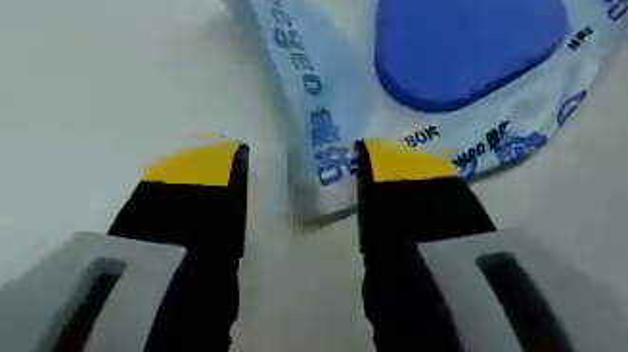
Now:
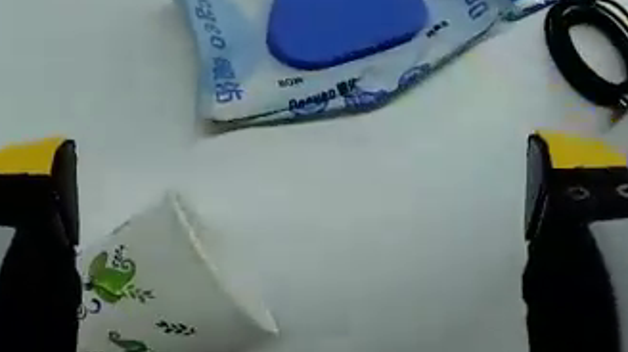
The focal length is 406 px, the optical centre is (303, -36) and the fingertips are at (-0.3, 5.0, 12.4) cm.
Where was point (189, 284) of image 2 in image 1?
out of view
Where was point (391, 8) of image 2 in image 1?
[528, 11]
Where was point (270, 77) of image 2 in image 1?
[391, 132]
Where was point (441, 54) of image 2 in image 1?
[592, 74]
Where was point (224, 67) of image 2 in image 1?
[325, 125]
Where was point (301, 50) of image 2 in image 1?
[428, 84]
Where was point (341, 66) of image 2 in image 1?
[481, 101]
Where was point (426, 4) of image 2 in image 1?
[563, 3]
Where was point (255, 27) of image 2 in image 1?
[358, 51]
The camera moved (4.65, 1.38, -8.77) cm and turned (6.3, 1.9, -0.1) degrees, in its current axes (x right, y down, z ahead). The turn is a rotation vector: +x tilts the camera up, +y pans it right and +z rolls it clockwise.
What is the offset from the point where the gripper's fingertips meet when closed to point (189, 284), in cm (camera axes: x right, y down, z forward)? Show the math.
Match in image 1: out of view, so can't triangulate
Depth by eye ~ 9.7 cm
Right of the camera ~ -3.7 cm
Down from the camera ~ 10.4 cm
From the fingertips = (right, down, depth) - fingertips = (-3.7, 10.4, 9.7) - (-0.3, 5.0, 12.4) = (-3.4, 5.4, -2.7) cm
Would closing now pinch that exact spot? no
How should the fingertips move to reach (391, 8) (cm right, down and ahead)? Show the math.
Match in image 1: (528, 11)
Lens distortion: too large to triangulate
Depth by eye ~ 26.4 cm
Right of the camera ~ 5.9 cm
Down from the camera ~ 2.9 cm
From the fingertips = (right, down, depth) - fingertips = (5.9, 2.9, 26.4) - (-0.3, 5.0, 12.4) = (6.2, -2.1, 14.0) cm
Would closing now pinch that exact spot? no
